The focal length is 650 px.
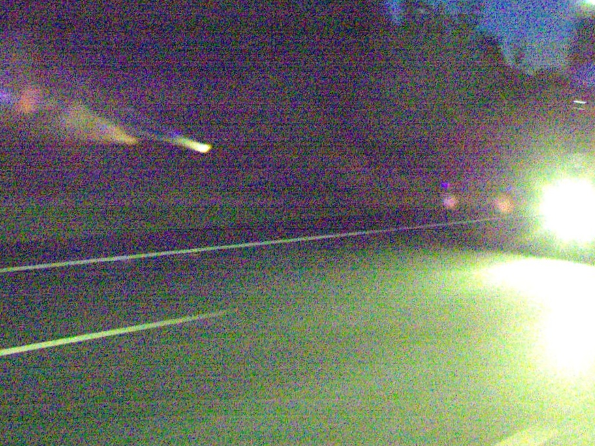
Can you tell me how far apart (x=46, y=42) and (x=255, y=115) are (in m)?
7.68

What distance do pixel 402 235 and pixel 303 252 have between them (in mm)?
3062

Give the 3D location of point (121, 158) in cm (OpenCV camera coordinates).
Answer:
(-501, -178, 1840)

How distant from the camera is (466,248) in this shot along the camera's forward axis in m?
10.7

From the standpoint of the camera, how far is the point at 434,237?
1207 centimetres

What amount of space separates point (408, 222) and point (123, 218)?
6481 millimetres

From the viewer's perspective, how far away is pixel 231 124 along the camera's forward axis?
22578 millimetres

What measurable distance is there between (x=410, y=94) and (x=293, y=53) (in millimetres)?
5969

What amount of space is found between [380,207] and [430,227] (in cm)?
550

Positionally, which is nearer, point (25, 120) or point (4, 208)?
point (4, 208)

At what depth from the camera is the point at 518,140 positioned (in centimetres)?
3053

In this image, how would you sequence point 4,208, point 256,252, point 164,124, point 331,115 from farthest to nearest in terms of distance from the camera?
point 331,115 > point 164,124 > point 4,208 > point 256,252

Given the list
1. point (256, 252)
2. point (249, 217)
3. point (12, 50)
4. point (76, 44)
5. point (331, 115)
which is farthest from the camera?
point (331, 115)

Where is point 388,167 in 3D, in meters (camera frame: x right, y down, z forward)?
(3.37, -1.99, 23.81)

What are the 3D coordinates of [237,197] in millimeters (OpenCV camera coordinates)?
(-1505, -634, 16496)

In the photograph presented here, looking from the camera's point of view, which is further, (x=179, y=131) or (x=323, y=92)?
(x=323, y=92)

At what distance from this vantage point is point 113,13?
2343 cm

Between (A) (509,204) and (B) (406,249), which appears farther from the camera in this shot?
(A) (509,204)

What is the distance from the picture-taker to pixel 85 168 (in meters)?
17.6

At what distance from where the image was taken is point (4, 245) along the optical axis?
445 inches

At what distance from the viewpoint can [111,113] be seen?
66.3 ft

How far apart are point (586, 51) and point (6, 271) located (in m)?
8.98

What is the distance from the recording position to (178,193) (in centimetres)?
1582
